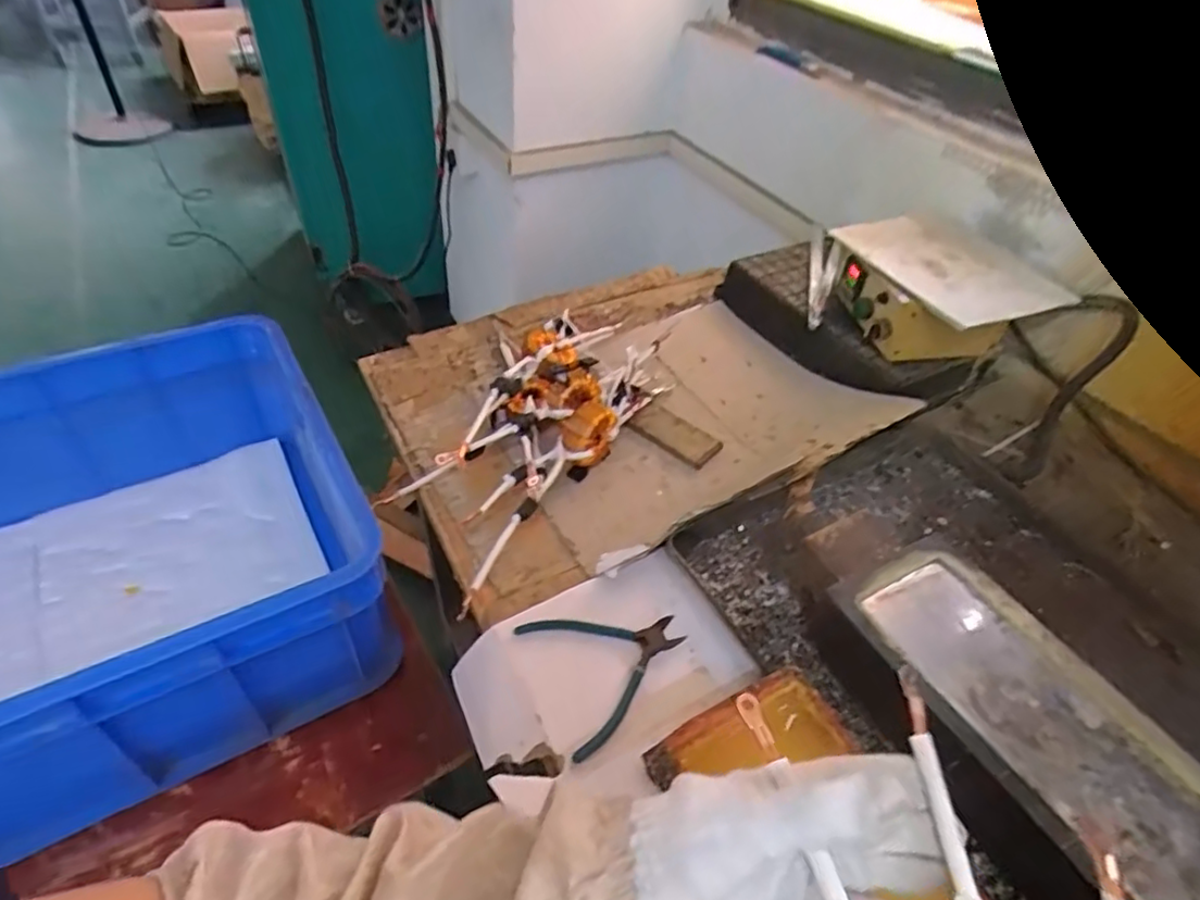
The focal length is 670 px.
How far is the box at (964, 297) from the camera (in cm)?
88.8
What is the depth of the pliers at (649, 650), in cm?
58.3
